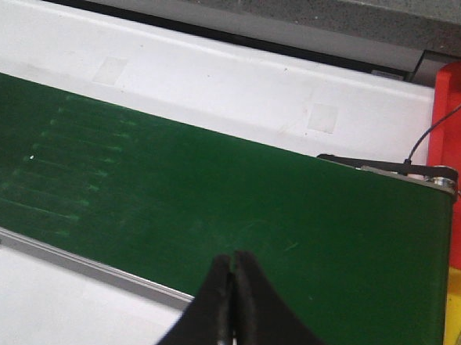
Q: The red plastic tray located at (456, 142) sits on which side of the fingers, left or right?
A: Right.
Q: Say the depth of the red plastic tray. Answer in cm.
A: 42.1 centimetres.
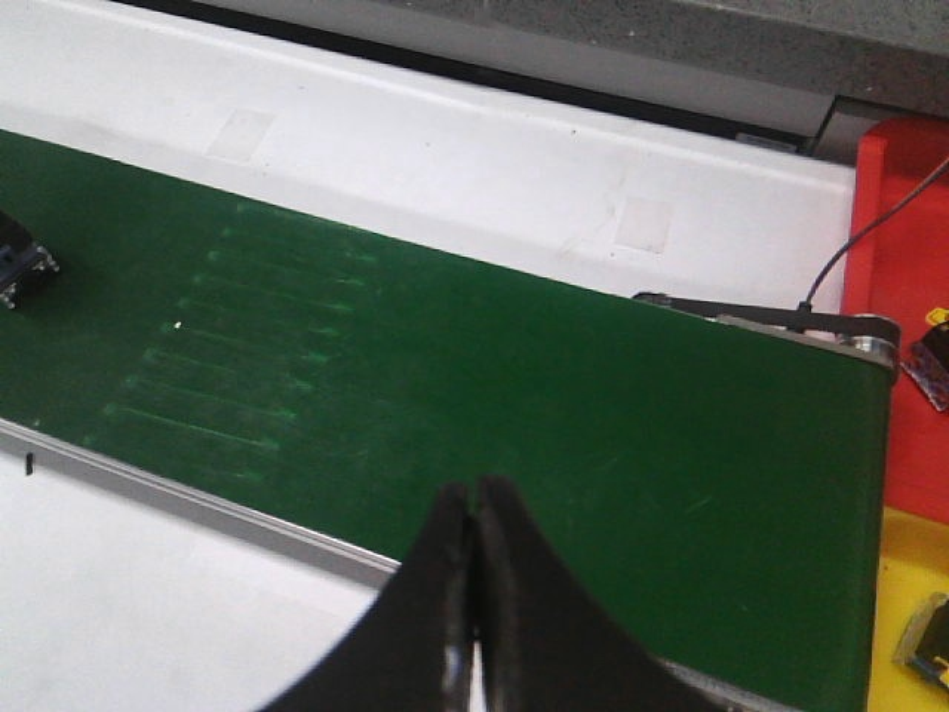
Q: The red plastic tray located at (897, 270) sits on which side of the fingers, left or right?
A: Right.
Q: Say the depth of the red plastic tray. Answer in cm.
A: 42.2 centimetres.
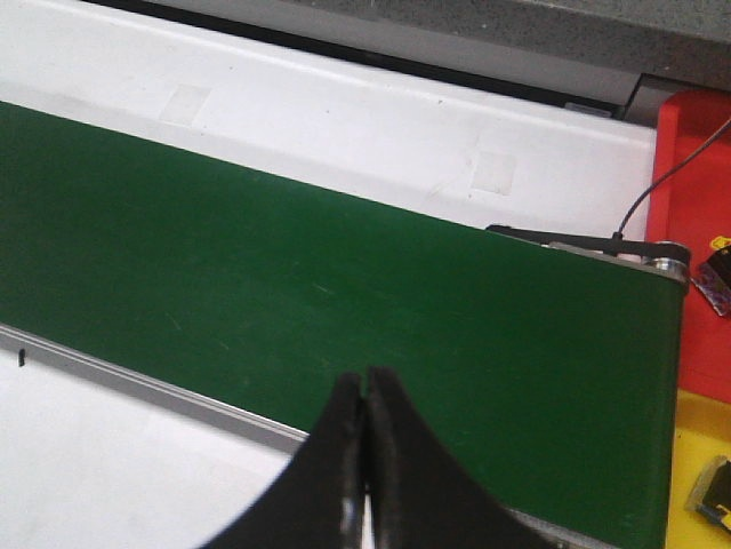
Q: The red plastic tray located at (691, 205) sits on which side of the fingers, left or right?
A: Right.
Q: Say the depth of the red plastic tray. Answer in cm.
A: 42.7 centimetres.
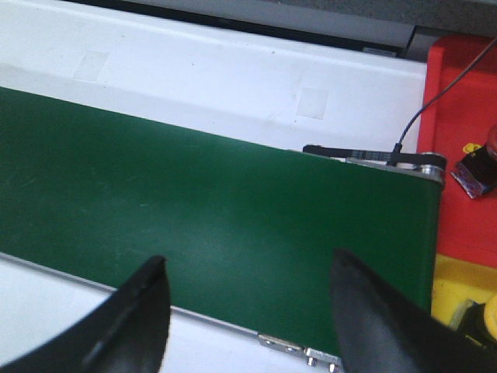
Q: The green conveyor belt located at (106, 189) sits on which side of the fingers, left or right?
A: Left.
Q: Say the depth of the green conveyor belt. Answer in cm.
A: 31.9 centimetres.
